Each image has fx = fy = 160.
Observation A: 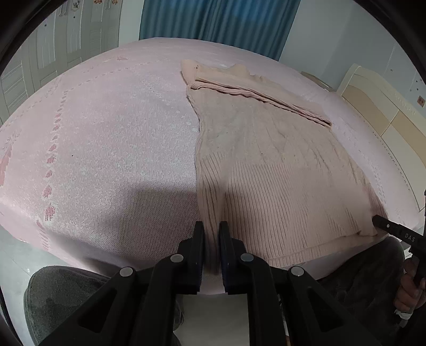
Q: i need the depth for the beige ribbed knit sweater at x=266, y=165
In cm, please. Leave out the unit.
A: 18.0
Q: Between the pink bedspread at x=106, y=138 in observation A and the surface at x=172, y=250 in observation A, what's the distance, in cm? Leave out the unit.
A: 15.2
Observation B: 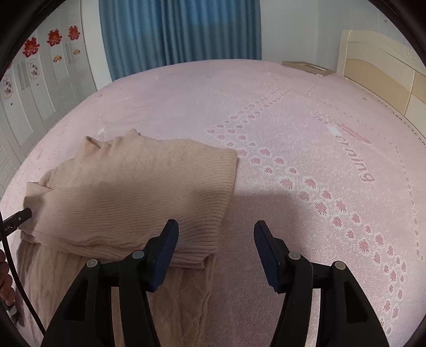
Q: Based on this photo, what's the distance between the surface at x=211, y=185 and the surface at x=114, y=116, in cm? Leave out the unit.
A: 40.7
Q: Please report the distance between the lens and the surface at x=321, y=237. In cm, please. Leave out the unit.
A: 13.6
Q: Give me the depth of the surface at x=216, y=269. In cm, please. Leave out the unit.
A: 12.8
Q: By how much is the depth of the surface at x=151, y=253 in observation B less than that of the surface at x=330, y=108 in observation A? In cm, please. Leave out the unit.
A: 48.7
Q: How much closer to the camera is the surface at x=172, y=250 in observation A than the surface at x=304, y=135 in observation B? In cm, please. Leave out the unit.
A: 14.4
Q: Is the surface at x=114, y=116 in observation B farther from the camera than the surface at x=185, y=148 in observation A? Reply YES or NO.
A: YES
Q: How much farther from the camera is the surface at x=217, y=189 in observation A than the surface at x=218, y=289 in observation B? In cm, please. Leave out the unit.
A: 3.1
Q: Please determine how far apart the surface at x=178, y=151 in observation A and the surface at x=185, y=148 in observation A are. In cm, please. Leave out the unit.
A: 0.9
